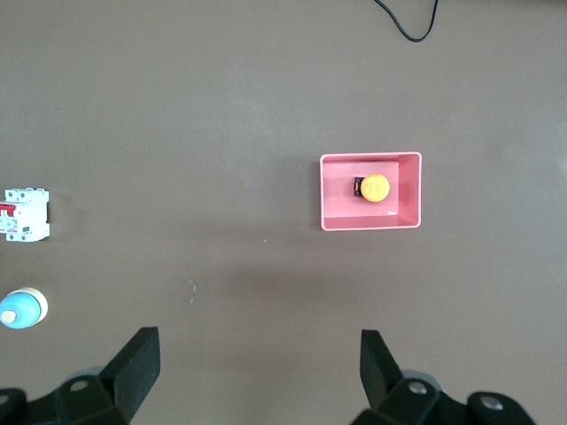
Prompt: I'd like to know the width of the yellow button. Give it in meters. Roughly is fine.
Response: 0.04

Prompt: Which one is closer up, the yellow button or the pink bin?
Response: yellow button

